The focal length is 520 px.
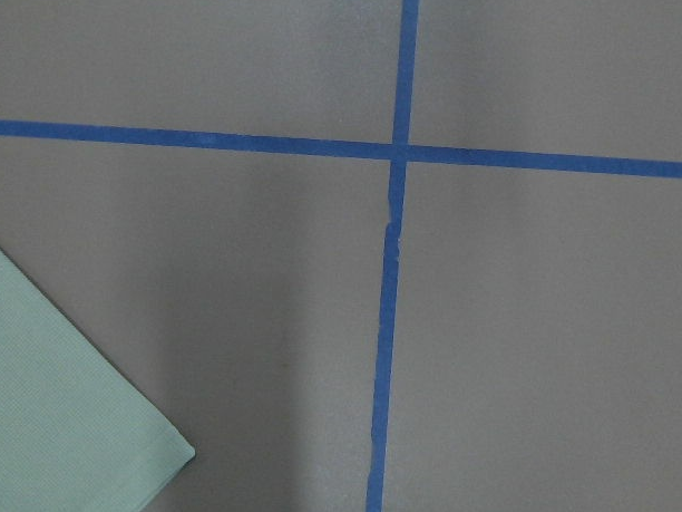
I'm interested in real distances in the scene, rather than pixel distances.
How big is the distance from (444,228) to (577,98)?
0.115 m

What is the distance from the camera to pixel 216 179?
32.5 centimetres

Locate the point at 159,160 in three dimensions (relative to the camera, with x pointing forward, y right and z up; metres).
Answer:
(0.326, -0.114, 0.061)

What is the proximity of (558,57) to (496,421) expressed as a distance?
23.0cm

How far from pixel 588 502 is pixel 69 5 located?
0.455 m

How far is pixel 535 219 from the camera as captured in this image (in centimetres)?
32.1

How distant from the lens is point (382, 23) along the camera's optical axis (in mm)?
320

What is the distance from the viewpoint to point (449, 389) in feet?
1.068

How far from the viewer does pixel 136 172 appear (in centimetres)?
32.7

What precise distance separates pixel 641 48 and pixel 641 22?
0.052 ft

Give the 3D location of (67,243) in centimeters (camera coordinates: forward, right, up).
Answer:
(32.9, -17.4, 0.8)

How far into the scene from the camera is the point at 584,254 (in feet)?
1.053

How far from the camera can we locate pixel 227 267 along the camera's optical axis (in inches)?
12.86

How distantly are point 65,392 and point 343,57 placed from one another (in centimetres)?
27.6

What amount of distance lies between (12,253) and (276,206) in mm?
172

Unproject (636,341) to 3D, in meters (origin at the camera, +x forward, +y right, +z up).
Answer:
(0.322, 0.186, -0.054)

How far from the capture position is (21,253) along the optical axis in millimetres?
331

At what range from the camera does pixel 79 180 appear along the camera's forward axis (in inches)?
12.90
